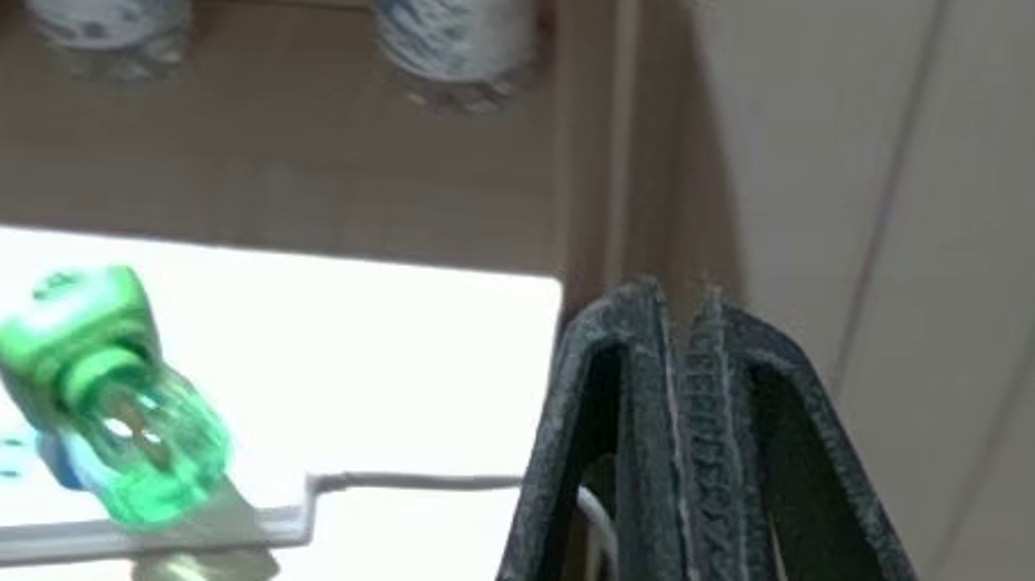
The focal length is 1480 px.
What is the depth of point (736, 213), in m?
0.882
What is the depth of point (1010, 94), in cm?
79.4
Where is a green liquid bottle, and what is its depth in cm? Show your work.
Pixel: (104, 396)
Edges: (42, 283), (181, 517)
Span in pixels = √((181 − 42)² + (517 − 283)²) = 272 px
True span ≈ 8.5 cm
Depth = focal length × true span ÷ span in pixels = 1480 × 8.5 ÷ 272 = 46.2 cm
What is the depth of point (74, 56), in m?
0.666
